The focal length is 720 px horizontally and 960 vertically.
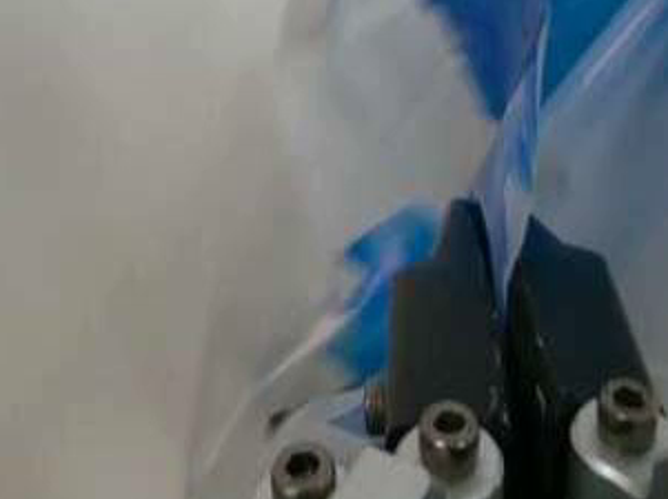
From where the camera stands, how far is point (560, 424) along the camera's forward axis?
0.095 metres

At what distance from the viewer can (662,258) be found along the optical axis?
0.279 meters

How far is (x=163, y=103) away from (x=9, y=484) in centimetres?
29.3

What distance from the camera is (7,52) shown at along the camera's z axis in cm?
38.0

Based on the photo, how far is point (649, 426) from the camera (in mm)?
88

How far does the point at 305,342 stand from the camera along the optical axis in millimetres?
371

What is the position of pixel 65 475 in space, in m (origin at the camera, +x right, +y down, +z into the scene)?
(-0.181, 0.115, 0.510)

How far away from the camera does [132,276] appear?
0.411m

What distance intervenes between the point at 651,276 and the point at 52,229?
0.317 m

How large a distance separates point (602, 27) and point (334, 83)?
11.3cm

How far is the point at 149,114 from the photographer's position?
363mm

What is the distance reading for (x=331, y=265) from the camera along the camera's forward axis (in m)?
0.343

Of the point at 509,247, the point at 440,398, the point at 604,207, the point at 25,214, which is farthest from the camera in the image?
the point at 25,214

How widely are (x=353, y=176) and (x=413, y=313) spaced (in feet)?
0.693

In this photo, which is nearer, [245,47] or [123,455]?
[245,47]

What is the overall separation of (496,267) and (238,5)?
8.88 inches

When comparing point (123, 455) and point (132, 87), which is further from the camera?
point (123, 455)

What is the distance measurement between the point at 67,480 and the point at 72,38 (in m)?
0.251

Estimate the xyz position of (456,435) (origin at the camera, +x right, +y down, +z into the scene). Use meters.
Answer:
(0.015, 0.017, 0.088)

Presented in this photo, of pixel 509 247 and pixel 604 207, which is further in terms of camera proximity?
pixel 604 207

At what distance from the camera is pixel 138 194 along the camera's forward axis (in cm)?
38.7

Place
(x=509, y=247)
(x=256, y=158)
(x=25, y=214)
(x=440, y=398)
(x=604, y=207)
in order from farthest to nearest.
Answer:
(x=25, y=214) > (x=256, y=158) > (x=604, y=207) > (x=509, y=247) > (x=440, y=398)

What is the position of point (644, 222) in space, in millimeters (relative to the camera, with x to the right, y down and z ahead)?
(124, -8, 277)
